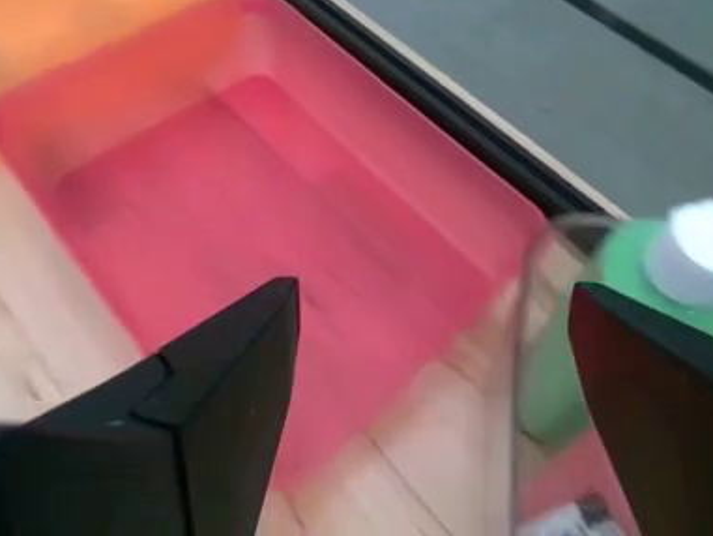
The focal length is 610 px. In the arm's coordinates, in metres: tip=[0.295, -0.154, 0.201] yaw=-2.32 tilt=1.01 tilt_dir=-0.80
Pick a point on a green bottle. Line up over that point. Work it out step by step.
Green bottle: at (627, 265)
Spot straight below the gripper: (368, 525)
Error right in the picture ≈ 0.078 m
Error up in the picture ≈ 0.056 m
Picture right, in the arm's axes = (cos(yaw), sin(yaw)) = (cos(-2.32), sin(-2.32)) = (-0.681, -0.732)
Picture up, in the arm's axes = (-sin(yaw), cos(yaw)) = (0.732, -0.681)
Move = error right · picture right + error up · picture up = 0.078 · (-0.681, -0.732) + 0.056 · (0.732, -0.681) = (-0.012, -0.095) m
Target = tip + move = (0.295, -0.154) + (-0.012, -0.095) = (0.283, -0.249) m
Length of the move = √((-0.012)² + (-0.095)²) = 0.096 m
Lined up before moving (within 0.02 m)? 0.096 ≥ 0.02, so no
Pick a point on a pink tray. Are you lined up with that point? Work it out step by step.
Pink tray: at (268, 218)
Spot straight below the gripper: (368, 525)
Error right in the picture ≈ -0.064 m
Error up in the picture ≈ 0.167 m
Picture right, in the arm's axes = (cos(yaw), sin(yaw)) = (cos(-2.32), sin(-2.32)) = (-0.681, -0.732)
Picture up, in the arm's axes = (-sin(yaw), cos(yaw)) = (0.732, -0.681)
Move = error right · picture right + error up · picture up = -0.064 · (-0.681, -0.732) + 0.167 · (0.732, -0.681) = (0.166, -0.067) m
Target = tip + move = (0.295, -0.154) + (0.166, -0.067) = (0.461, -0.221) m
Length of the move = √(0.166² + (-0.067)²) = 0.179 m
Lined up (within 0.02 m)? 0.179 ≥ 0.02, so no
